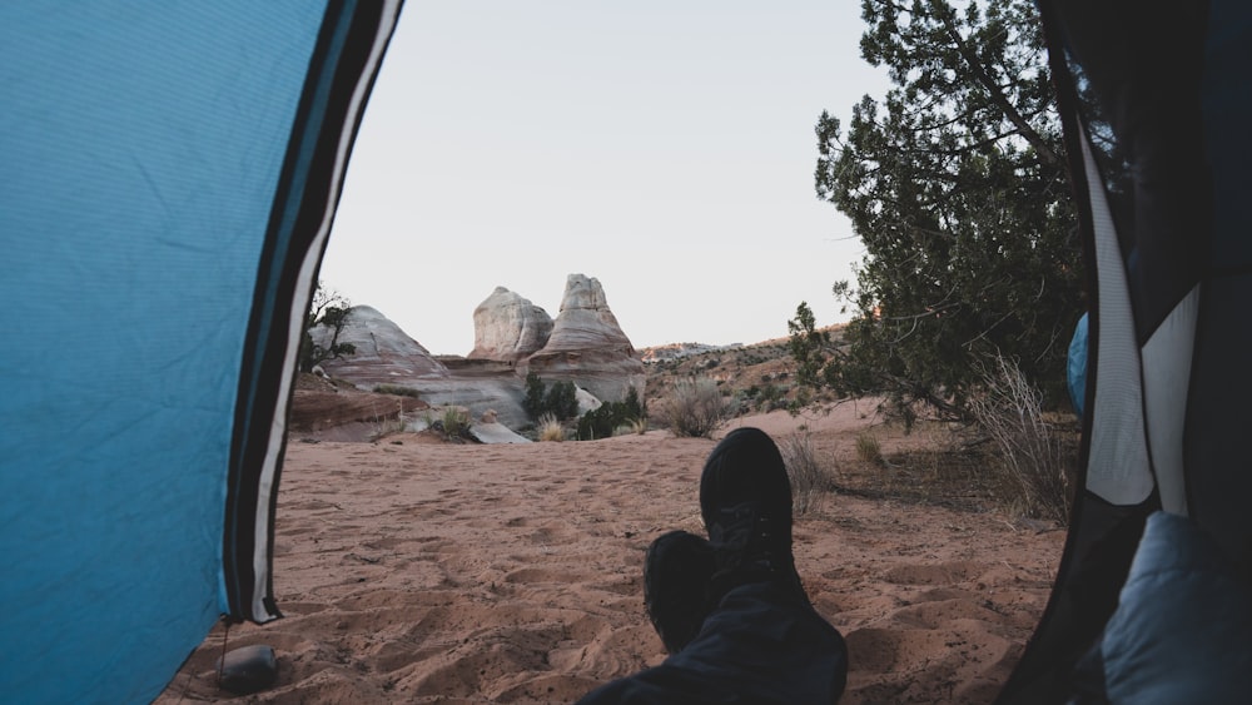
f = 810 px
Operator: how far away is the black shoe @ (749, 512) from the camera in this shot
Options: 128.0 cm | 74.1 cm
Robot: 128.0 cm
